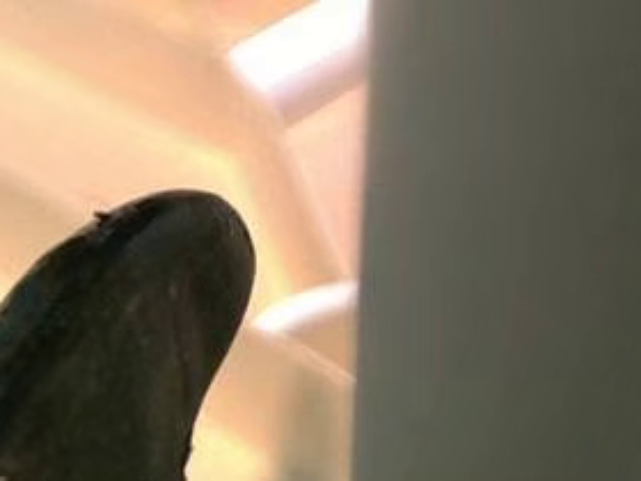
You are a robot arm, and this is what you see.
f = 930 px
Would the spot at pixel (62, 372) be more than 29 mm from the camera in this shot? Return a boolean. True
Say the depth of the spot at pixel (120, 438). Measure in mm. 76 mm
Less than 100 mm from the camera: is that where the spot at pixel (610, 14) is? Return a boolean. True
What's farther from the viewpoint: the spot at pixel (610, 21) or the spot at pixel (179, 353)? The spot at pixel (179, 353)
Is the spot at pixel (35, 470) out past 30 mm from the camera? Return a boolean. True
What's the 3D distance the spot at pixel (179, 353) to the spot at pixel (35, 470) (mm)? 21 mm
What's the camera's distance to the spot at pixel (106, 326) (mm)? 74 mm
